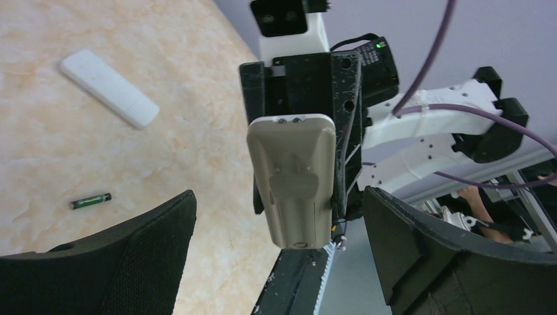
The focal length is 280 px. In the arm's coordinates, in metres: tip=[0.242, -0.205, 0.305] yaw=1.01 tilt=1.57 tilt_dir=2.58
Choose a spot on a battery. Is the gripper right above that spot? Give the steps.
Battery: pixel (84, 203)
Spot straight below the gripper: (105, 297)
Offset right in the picture ≈ -0.062 m
Offset up in the picture ≈ 0.090 m
Picture right, in the arm's axes = (cos(yaw), sin(yaw)) = (cos(1.01), sin(1.01)) = (0.532, 0.847)
Picture up, in the arm's axes = (-sin(yaw), cos(yaw)) = (-0.847, 0.532)
Move = offset right × picture right + offset up × picture up = -0.062 × (0.532, 0.847) + 0.090 × (-0.847, 0.532) = (-0.109, -0.005) m
New position = tip + move = (0.242, -0.205) + (-0.109, -0.005) = (0.133, -0.210) m
Length of the move = √((-0.109)² + (-0.005)²) = 0.109 m
Lined up (within 0.02 m)? 0.109 ≥ 0.02, so no
